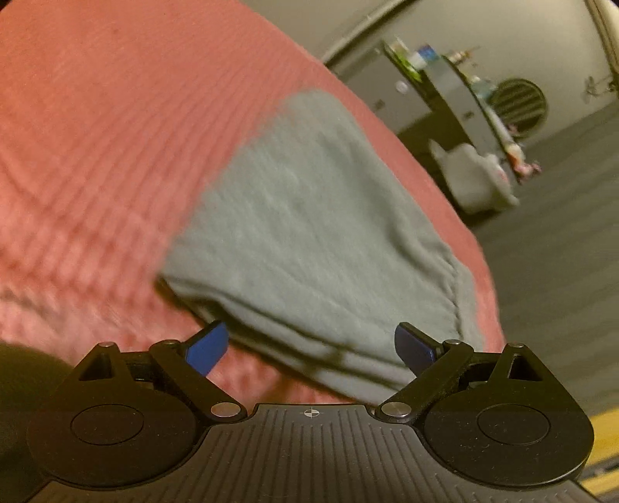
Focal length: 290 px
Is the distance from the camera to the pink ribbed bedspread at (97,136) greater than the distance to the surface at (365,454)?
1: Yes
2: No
1
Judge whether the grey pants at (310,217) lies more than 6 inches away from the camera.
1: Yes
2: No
1
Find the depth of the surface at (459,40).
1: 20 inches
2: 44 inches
2
